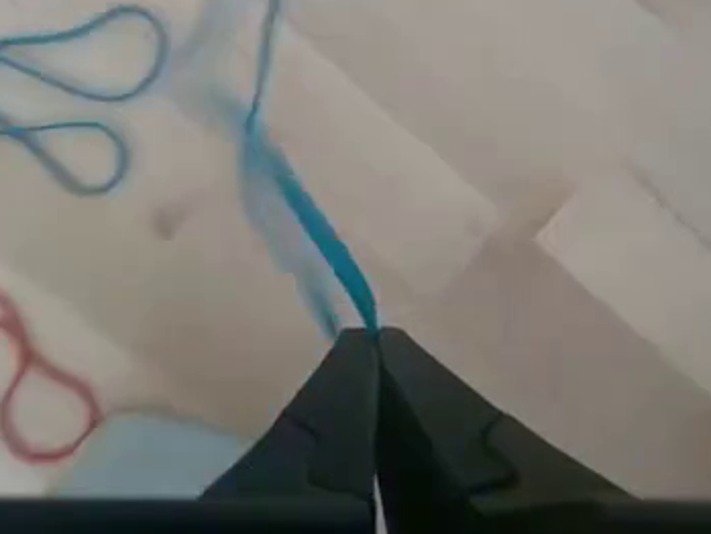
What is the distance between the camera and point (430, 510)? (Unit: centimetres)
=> 7.0 centimetres.
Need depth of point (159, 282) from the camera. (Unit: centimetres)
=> 25.9 centimetres.
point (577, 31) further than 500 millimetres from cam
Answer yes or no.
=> No.
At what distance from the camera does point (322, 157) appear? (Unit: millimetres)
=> 254 millimetres.
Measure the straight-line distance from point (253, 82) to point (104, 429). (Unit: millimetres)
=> 155 millimetres.
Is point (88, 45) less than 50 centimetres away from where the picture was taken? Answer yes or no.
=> Yes.
